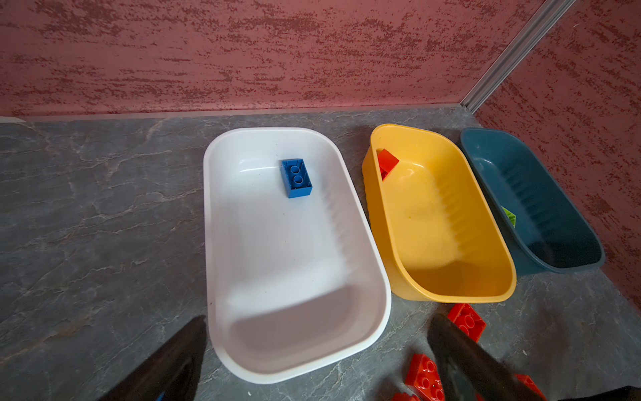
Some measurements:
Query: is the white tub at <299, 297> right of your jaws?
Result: No
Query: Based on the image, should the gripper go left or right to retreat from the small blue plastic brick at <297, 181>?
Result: Right
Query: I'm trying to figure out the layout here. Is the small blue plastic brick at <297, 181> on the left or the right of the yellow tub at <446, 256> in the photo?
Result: Left
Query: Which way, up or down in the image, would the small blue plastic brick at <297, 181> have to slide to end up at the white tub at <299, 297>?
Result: Down
